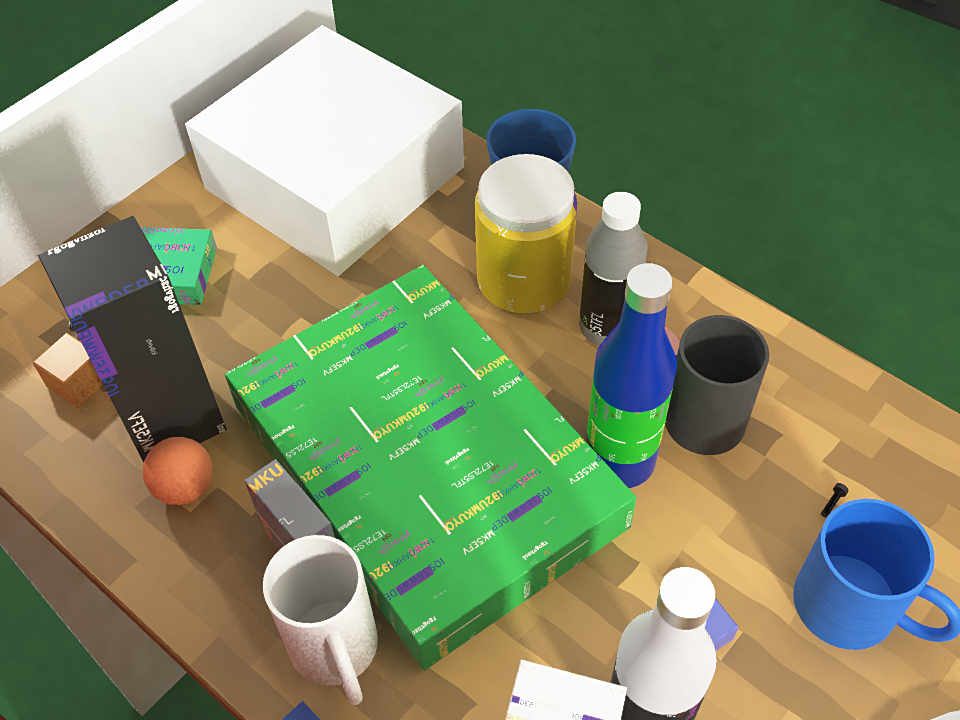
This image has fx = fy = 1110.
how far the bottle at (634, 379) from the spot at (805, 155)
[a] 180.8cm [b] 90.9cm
[a] 180.8cm
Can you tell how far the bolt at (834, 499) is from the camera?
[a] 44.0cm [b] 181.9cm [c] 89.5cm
[c] 89.5cm
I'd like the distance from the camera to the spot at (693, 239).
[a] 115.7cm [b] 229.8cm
[b] 229.8cm
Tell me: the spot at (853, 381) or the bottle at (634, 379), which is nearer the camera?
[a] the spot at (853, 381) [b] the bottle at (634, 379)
[b] the bottle at (634, 379)
